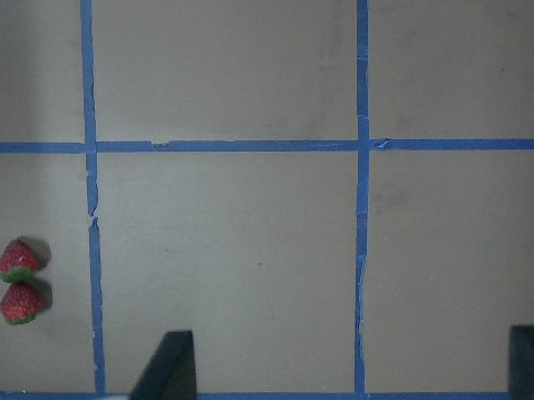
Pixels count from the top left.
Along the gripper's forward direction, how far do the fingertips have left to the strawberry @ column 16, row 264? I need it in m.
0.280m
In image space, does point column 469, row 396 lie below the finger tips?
yes
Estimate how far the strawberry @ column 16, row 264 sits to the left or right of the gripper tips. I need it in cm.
27.0cm to the left
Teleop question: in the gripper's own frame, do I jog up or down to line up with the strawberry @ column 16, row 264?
down
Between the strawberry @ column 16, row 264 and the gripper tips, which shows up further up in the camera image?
the strawberry @ column 16, row 264
